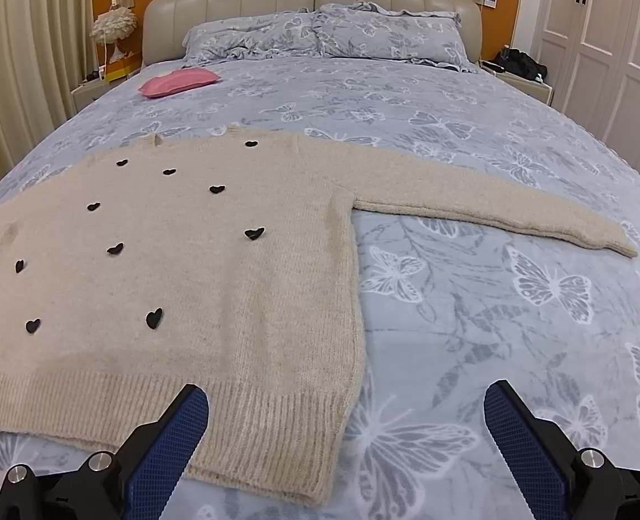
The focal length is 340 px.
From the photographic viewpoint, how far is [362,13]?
1.289 meters

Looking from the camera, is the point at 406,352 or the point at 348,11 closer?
the point at 406,352

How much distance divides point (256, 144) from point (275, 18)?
126.6 cm

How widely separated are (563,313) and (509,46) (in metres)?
2.413

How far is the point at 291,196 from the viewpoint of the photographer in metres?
0.404

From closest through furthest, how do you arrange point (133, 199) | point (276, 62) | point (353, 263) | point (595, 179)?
1. point (353, 263)
2. point (133, 199)
3. point (595, 179)
4. point (276, 62)

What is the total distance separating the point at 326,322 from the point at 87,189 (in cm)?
44.7

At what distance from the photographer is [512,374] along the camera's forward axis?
0.235m

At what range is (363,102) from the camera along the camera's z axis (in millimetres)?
747

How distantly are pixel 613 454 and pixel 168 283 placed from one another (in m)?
0.416

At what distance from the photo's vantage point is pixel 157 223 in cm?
37.0

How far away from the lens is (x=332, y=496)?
0.572ft

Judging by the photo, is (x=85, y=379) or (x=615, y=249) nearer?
(x=85, y=379)

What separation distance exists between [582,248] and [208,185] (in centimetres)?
50.0

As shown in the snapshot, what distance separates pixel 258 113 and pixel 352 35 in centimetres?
88.0

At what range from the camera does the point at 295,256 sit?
1.069 ft

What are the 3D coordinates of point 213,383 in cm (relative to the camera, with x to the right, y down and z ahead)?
(-7.5, 8.4, 22.1)

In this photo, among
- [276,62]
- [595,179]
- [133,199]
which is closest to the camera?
[133,199]

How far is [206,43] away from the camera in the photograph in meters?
1.258

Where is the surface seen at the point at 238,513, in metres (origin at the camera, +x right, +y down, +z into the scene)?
(-0.053, 0.151, 0.164)

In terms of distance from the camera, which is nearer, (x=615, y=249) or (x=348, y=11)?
(x=615, y=249)

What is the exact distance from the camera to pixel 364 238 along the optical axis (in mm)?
358

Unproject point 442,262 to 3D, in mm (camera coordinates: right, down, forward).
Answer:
(121, 1, 330)
